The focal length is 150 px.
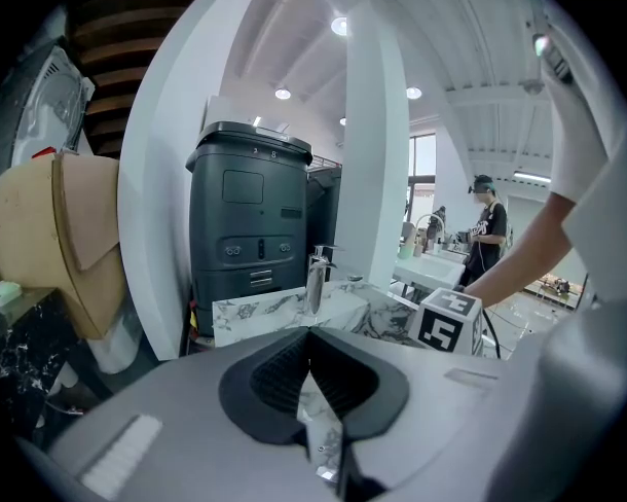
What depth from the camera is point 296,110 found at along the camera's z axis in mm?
4280

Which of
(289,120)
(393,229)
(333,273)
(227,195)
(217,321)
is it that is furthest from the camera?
(289,120)

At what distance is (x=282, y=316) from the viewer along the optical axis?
34.7 centimetres

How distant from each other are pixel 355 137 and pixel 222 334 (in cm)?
82.4

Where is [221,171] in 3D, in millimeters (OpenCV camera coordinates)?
(-336, -295, 485)

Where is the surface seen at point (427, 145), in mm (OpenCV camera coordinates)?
(4040, -3766, 4199)

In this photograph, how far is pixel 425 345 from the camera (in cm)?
16.2

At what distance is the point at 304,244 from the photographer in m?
0.808

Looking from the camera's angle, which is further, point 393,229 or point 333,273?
point 333,273

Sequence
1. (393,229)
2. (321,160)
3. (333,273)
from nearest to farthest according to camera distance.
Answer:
1. (393,229)
2. (333,273)
3. (321,160)

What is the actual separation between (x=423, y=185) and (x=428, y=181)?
23.2 cm

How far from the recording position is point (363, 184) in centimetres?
59.3

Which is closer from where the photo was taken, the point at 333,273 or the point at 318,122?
the point at 333,273

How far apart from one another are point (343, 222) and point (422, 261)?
72.6cm

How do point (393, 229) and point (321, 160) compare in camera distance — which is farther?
point (321, 160)

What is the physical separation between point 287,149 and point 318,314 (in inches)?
25.42

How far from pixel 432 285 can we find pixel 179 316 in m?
1.220

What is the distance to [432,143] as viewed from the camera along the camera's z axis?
402.8cm

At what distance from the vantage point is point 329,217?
39.57 inches

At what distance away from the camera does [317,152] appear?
210.67 inches

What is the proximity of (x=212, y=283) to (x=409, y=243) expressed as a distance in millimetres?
1175

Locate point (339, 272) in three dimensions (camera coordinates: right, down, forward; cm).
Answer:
(12.7, 10.2, 74.1)

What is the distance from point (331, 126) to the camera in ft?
16.142
